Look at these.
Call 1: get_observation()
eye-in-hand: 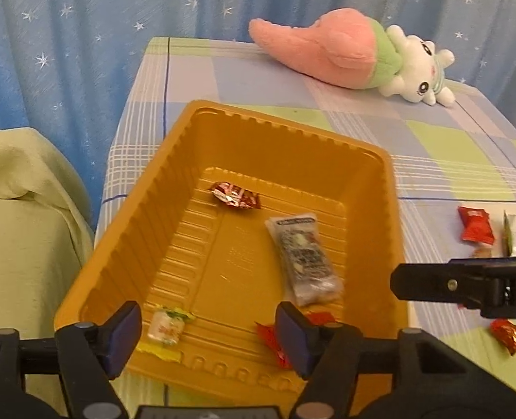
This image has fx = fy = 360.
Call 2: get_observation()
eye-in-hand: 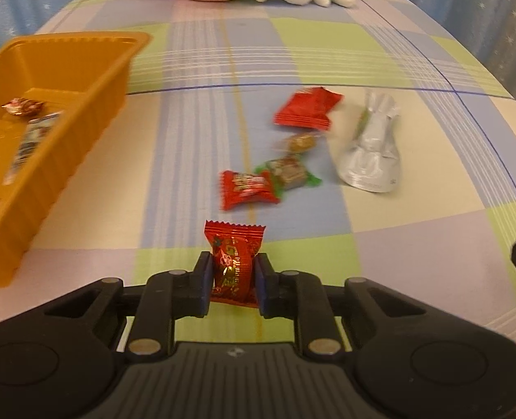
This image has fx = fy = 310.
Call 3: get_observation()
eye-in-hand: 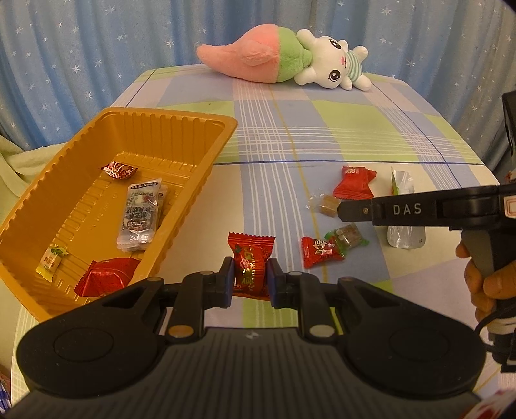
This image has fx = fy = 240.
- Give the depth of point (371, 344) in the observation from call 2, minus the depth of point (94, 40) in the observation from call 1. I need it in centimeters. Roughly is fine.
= -61
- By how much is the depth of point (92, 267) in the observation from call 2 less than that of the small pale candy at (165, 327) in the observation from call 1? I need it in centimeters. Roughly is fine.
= 6
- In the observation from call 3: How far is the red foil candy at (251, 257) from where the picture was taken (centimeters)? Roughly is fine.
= 15
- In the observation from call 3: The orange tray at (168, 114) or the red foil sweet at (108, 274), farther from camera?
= orange tray
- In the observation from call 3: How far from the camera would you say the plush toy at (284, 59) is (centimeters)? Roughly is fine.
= 40
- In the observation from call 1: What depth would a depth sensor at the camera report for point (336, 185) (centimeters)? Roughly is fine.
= 38
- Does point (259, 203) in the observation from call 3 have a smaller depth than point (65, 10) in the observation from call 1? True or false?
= True
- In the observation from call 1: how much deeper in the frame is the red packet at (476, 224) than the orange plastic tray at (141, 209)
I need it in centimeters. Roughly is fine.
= 13
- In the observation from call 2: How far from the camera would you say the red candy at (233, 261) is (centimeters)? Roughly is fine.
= 15
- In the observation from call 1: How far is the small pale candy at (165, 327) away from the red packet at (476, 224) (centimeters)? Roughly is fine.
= 36
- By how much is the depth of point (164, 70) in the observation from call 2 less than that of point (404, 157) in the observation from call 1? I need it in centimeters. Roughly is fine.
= 17
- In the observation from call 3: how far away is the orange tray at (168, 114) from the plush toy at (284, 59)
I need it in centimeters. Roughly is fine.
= 27
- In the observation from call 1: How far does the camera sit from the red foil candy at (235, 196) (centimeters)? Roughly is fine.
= 34
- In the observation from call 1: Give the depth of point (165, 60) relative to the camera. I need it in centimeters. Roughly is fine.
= 57
